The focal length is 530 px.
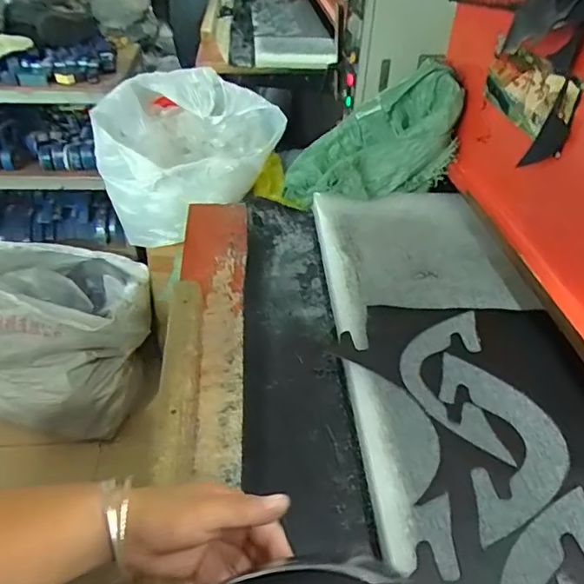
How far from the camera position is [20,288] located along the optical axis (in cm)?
151.0

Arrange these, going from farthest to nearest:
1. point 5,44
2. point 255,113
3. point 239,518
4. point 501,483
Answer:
1. point 255,113
2. point 5,44
3. point 501,483
4. point 239,518

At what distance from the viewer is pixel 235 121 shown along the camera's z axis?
1.567 m

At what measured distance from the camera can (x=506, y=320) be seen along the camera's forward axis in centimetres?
77.8

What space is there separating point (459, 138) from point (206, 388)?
0.704m

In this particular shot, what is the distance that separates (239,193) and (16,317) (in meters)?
0.722

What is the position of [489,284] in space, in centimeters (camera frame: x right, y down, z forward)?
(31.7, -1.2, 85.7)

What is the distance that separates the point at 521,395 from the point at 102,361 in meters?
1.332

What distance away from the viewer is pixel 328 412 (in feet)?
2.213

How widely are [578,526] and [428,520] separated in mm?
149

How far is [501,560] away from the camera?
1.649 ft

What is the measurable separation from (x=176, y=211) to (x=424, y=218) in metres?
0.779

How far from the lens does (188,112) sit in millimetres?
1480

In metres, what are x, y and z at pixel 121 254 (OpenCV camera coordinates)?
(-0.573, -0.127, 1.792)

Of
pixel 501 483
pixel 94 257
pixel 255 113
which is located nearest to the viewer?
pixel 501 483

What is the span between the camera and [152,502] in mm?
375

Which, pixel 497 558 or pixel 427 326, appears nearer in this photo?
pixel 497 558

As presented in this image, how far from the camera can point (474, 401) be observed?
65.8cm

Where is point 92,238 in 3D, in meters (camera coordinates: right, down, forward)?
(-0.669, -0.179, 1.793)

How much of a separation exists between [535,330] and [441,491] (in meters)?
0.303

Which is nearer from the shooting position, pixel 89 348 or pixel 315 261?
pixel 315 261

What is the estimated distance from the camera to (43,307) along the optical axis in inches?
59.02

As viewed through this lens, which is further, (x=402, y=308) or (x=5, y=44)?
(x=5, y=44)
